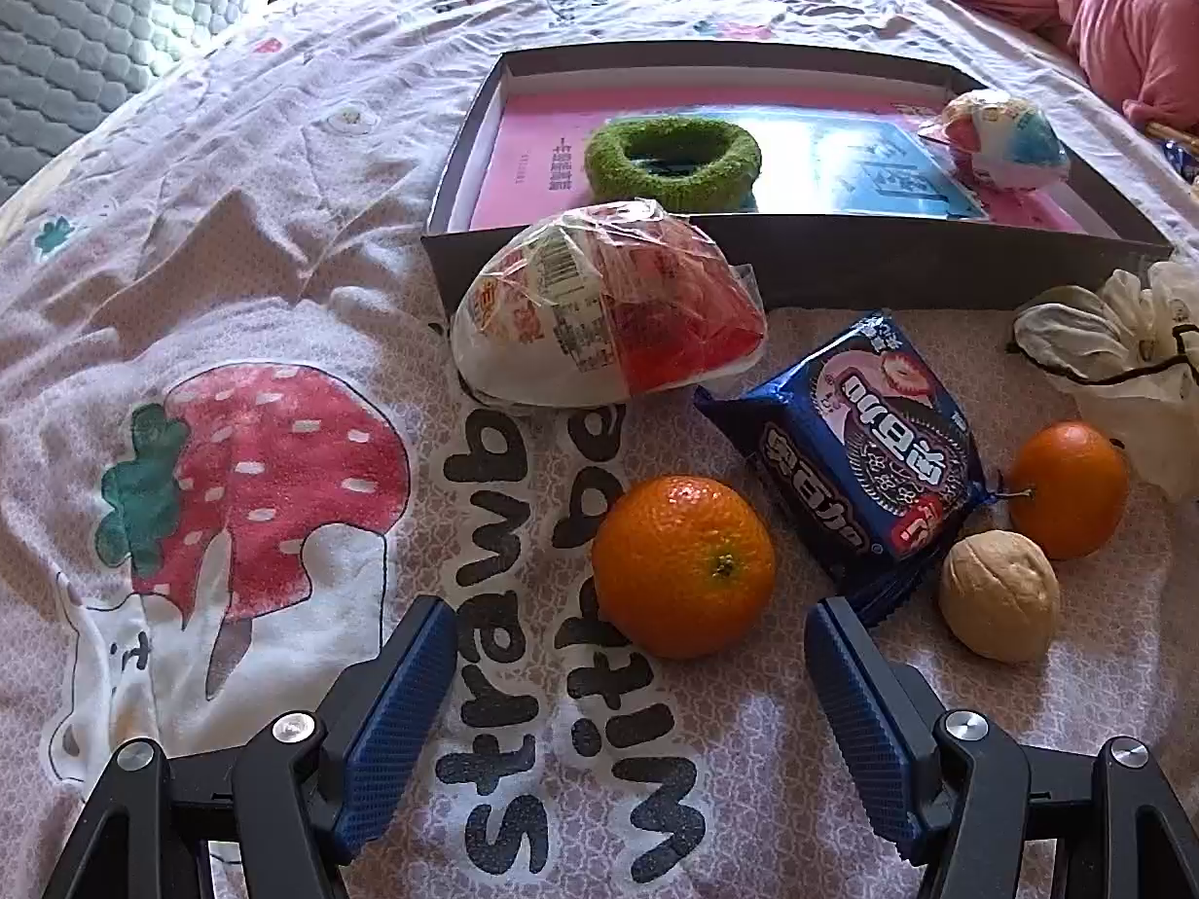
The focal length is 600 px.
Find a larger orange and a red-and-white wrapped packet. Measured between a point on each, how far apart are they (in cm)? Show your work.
Larger orange: pixel (683, 564), depth ≈ 11.6 cm
Red-and-white wrapped packet: pixel (608, 316), depth ≈ 12.9 cm
Difference in the image plane ≈ 5.4 cm
Depth difference = 12.9 − 11.6 = 1.3 cm
Straight-line distance = √(difference in the image plane² + depth difference²) = √(5.4² + 1.3²) = 5.6 cm
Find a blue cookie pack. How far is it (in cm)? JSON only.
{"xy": [861, 452], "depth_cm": 13.2}
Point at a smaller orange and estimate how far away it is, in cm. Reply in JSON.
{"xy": [1071, 488], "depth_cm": 13.0}
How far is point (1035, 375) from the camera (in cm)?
17.4
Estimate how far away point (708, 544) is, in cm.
11.8
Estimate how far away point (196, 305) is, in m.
0.21
